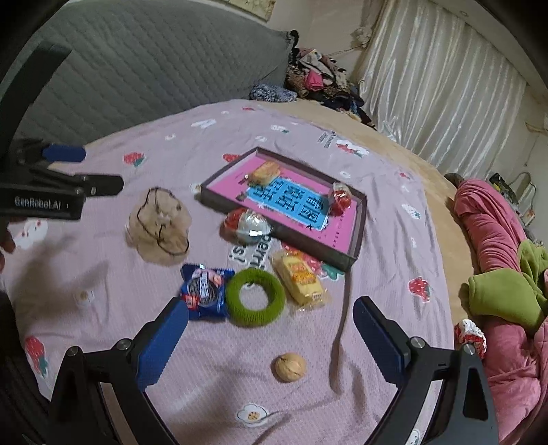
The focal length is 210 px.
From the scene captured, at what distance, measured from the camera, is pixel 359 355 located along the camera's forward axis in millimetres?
228

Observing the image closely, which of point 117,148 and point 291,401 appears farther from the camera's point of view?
point 117,148

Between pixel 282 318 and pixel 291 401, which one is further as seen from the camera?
pixel 282 318

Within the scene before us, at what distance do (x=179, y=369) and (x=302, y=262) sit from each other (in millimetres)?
218

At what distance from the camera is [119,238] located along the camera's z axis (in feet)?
0.88

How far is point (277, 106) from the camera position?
1.05 m

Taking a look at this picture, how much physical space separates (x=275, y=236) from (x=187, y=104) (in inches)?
32.08

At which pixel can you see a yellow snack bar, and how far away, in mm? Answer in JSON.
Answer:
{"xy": [301, 278], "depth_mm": 274}

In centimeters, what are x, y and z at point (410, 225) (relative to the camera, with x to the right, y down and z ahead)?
(37.6, -3.9, 48.4)

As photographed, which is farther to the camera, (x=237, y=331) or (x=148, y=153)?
(x=148, y=153)

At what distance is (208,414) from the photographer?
0.15 metres

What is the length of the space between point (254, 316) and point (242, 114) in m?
0.79

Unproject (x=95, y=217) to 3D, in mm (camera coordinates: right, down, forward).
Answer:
(-316, -39, 276)

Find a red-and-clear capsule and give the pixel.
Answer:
(338, 198)

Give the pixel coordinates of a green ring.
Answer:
(254, 295)

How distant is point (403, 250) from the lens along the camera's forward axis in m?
0.41

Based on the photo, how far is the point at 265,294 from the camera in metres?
0.27

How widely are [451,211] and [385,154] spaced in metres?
0.44

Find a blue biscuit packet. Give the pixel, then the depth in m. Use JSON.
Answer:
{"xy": [204, 291], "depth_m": 0.235}

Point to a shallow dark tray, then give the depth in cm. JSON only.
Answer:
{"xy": [352, 254], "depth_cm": 35.2}

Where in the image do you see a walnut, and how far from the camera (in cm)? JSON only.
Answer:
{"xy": [290, 367], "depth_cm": 19.0}

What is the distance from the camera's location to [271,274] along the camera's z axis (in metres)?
0.28

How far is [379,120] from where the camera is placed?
1905mm
